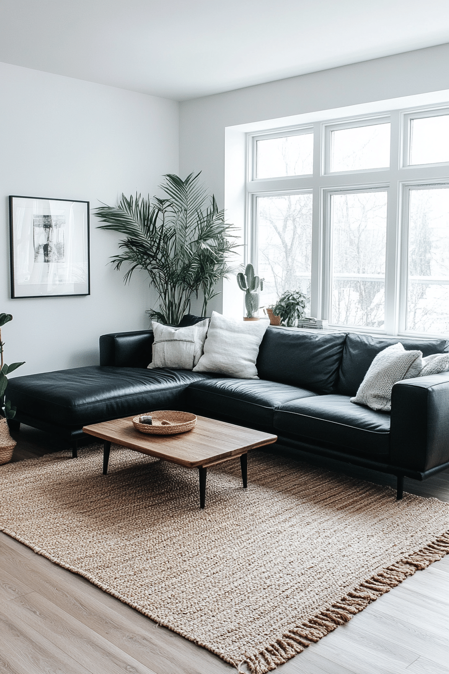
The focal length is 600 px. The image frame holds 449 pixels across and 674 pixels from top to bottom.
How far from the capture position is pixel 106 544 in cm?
266

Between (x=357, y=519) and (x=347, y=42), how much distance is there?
3078 mm

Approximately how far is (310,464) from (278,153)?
9.88 ft

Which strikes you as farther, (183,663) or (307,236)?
(307,236)

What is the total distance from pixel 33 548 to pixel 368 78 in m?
3.88

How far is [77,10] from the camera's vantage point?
3496mm

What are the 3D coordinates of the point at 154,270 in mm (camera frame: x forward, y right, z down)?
(5664, -659, -631)

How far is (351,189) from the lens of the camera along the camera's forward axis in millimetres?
4953

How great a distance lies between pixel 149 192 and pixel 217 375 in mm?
2055

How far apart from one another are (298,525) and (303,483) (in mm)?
563

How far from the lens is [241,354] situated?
14.9 ft

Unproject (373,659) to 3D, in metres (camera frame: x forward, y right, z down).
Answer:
(1.90, 0.47, 1.02)

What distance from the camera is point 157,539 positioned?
271 centimetres

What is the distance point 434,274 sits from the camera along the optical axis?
14.9ft

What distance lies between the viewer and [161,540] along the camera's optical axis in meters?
2.71

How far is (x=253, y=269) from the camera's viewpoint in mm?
5242

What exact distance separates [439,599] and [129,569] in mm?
1210

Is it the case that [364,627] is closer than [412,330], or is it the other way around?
[364,627]

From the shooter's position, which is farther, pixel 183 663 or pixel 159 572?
pixel 159 572

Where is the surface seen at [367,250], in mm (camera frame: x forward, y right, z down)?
(4910, 1166, -703)

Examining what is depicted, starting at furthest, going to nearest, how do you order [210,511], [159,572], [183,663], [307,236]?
[307,236]
[210,511]
[159,572]
[183,663]

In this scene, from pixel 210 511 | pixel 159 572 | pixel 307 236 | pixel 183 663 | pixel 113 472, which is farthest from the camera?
pixel 307 236

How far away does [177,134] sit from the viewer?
19.1 ft
